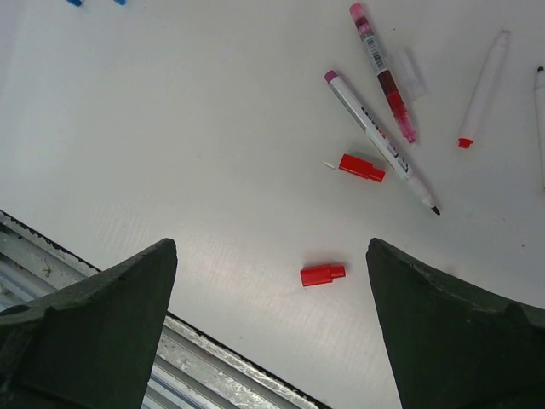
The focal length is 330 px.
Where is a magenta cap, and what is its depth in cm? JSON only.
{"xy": [332, 74], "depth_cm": 25.6}
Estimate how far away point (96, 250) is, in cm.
32.7
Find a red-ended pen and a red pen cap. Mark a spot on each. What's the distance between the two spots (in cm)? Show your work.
Red-ended pen: at (366, 33), depth ≈ 25.0 cm
Red pen cap: at (351, 164), depth ≈ 24.9 cm
Offset across the image ≈ 10.0 cm
Depth offset = 25.0 − 24.9 = 0.1 cm
Distance = √(offset across the image² + depth offset²) = √(10.0² + 0.1²) = 10.0 cm
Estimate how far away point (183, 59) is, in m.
0.300
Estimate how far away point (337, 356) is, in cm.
26.2
